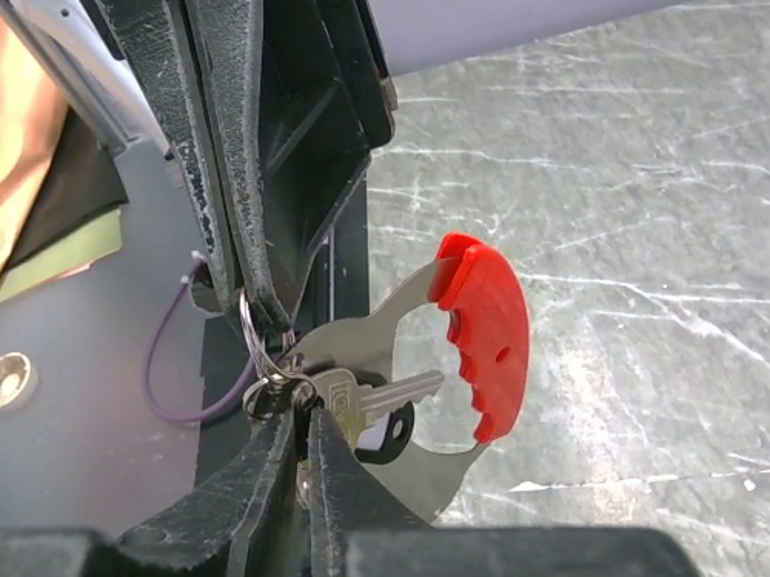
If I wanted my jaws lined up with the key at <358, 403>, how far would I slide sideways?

0.6 inches to the right

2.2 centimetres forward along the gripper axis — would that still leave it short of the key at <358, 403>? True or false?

False

